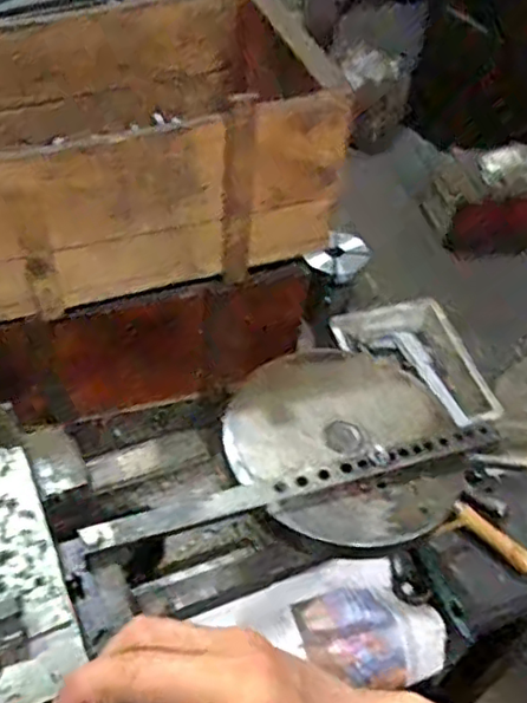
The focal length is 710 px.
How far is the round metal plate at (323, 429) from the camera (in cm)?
57.2
